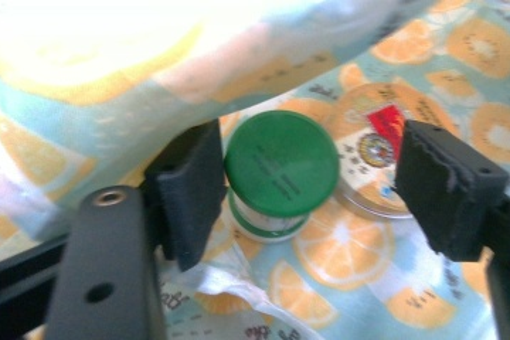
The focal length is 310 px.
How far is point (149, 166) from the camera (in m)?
0.08
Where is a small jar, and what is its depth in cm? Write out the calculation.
Position in the image: (281, 170)
Edge pixels: (234, 130), (313, 209)
Apparent size = √((313 - 234)² + (209 - 130)²) = 112 px
Physical size ≈ 4.1 cm
Depth = focal length × physical size / apparent size = 310 × 4.1 / 112 = 11.3 cm
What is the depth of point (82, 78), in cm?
7.5
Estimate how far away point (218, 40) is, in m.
0.07
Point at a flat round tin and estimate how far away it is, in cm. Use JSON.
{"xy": [376, 160], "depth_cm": 14.6}
